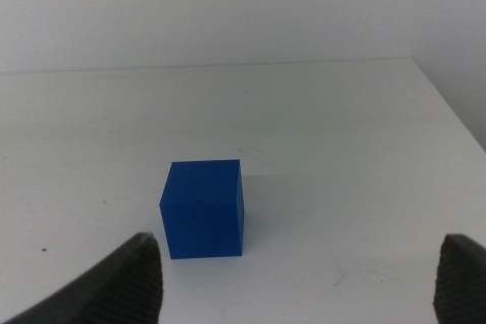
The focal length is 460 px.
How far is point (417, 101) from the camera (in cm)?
52.0
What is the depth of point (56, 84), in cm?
59.3
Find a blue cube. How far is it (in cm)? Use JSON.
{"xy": [203, 209], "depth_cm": 29.8}
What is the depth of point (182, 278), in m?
0.308
